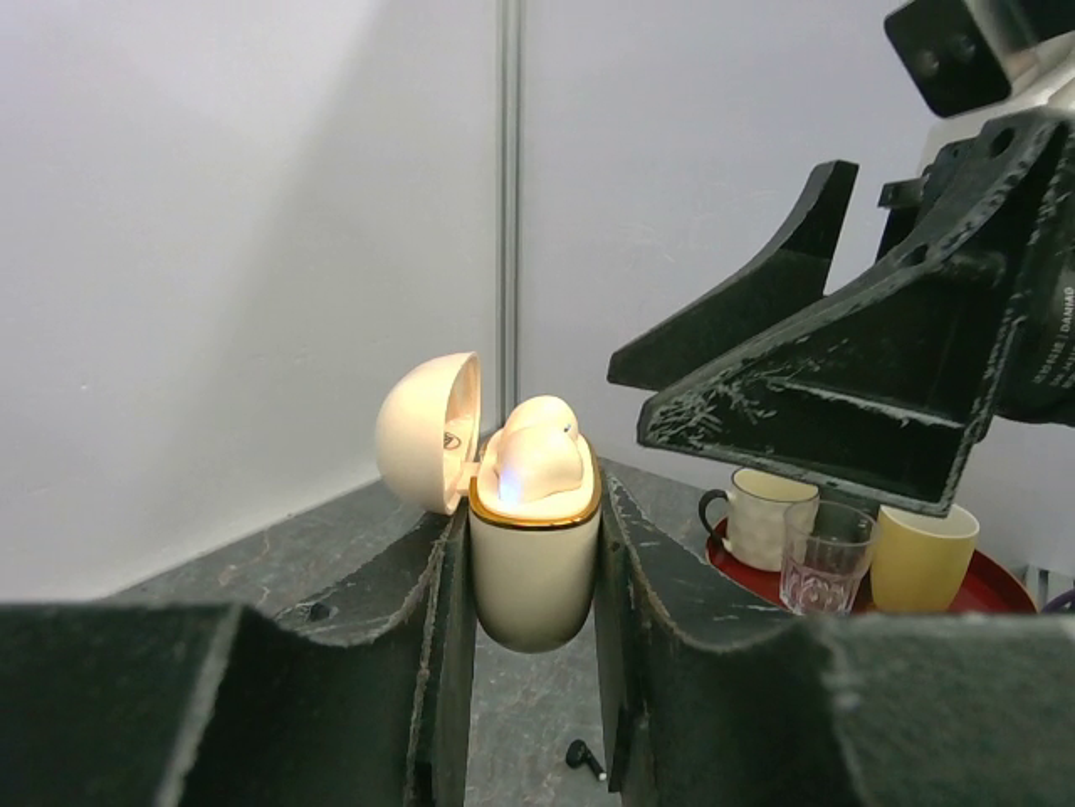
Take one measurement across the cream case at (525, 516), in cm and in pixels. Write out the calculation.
Actual size: about 5.2 cm
Edges: (423, 365), (588, 609)
Size in pixels = sqrt((588 - 423)^2 + (609 - 365)^2) = 295 px
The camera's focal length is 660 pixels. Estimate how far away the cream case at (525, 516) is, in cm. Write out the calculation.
Depth = focal length * actual size / size in pixels = 660 * 5.2 / 295 = 11.6 cm
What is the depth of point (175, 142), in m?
0.615
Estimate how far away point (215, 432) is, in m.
0.712
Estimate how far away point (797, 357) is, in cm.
17.0
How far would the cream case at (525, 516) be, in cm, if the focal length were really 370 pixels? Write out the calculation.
Depth = focal length * actual size / size in pixels = 370 * 5.2 / 295 = 6.5 cm
